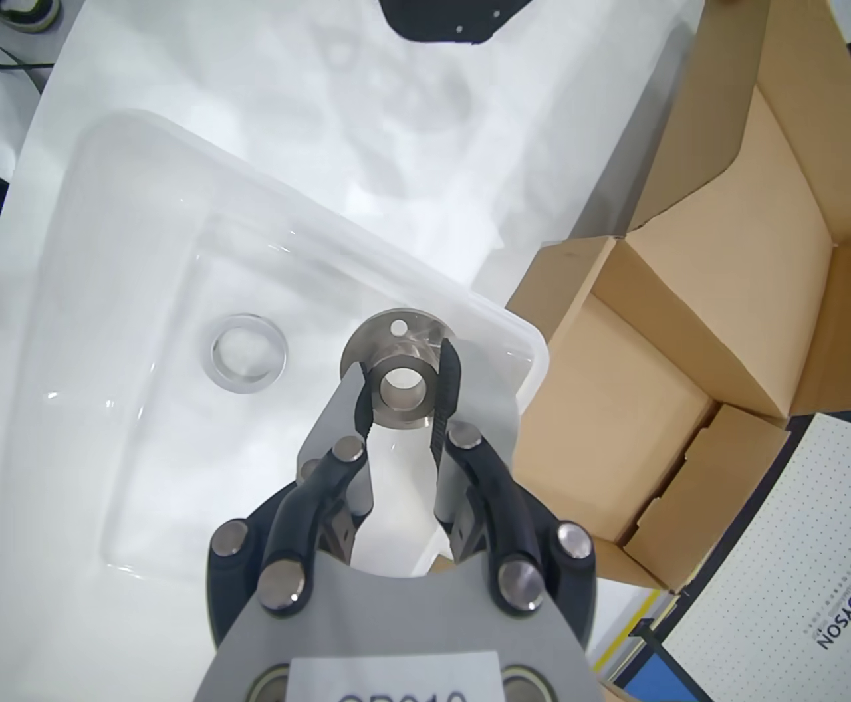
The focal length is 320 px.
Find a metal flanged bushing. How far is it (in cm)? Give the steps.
Location: (397, 344)
Opposite edges: (377, 423), (406, 308)
Span in the image = sqrt((406 - 377)^2 + (423 - 308)^2) = 119 px
Actual span ≈ 4.7 cm
Depth = focal length * actual span / span in the image = 320 * 4.7 / 119 = 12.6 cm
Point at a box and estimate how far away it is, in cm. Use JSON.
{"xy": [687, 335], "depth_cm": 25.1}
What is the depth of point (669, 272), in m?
0.208
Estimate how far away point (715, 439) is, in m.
0.324
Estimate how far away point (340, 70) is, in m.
0.189
